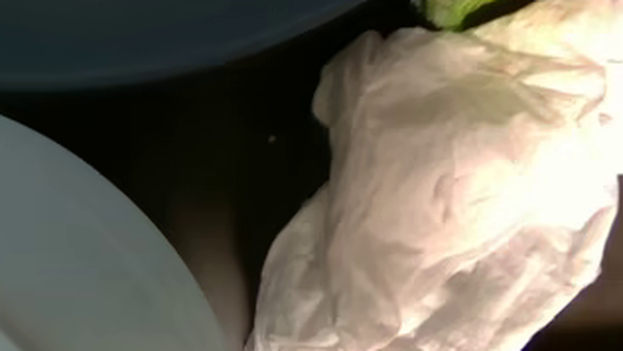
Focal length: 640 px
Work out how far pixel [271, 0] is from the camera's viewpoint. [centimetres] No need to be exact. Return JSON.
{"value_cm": 11}

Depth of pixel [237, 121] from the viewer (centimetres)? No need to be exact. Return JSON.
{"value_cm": 14}

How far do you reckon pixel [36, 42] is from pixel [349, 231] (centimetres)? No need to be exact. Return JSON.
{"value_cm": 7}

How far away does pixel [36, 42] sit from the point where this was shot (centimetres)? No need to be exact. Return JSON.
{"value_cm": 10}

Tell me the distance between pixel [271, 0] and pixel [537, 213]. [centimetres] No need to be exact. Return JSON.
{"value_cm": 7}

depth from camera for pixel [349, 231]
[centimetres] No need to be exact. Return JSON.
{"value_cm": 13}

